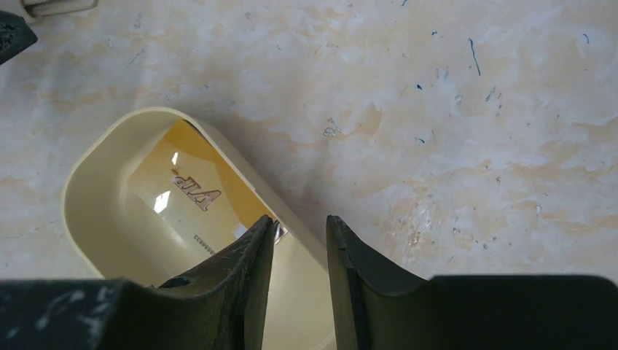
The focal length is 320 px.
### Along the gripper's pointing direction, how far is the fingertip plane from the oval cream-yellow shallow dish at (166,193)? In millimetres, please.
Roughly 44 mm.

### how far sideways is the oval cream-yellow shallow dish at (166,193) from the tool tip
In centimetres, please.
8.9 cm to the left to line up with the oval cream-yellow shallow dish at (166,193).

